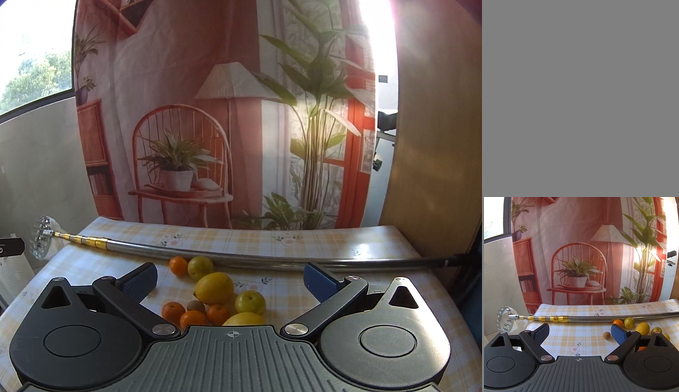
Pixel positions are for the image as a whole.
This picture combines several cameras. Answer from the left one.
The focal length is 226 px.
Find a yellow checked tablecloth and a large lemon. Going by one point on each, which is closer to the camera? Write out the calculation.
Yellow checked tablecloth: at (302, 241), depth ≈ 50.4 cm
Large lemon: at (214, 288), depth ≈ 33.1 cm
Depths: 33.1 < 50.4
Closer: large lemon
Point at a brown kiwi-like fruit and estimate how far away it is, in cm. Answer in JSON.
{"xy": [196, 306], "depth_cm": 32.7}
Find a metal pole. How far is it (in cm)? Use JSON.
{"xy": [271, 261], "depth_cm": 41.2}
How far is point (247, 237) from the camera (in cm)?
53.7
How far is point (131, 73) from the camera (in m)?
0.69
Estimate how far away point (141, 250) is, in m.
0.46
